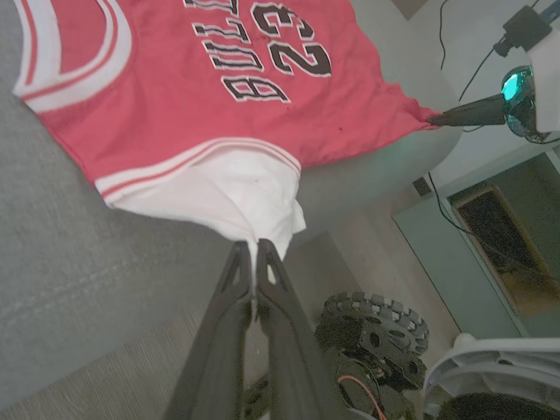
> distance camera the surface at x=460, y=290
907 millimetres
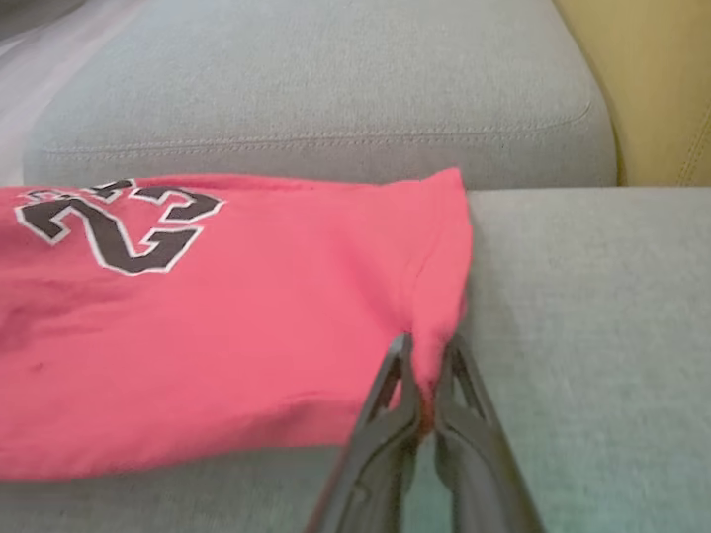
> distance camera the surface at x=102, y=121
454 millimetres
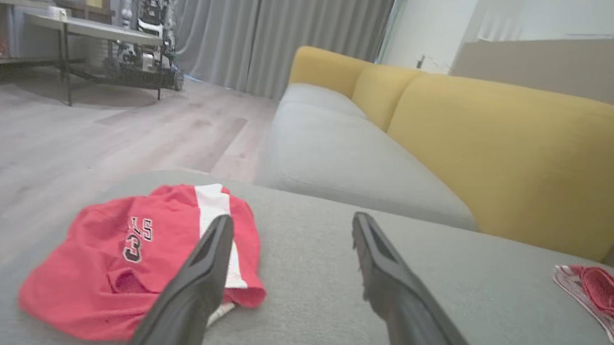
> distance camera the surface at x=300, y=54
2882 millimetres
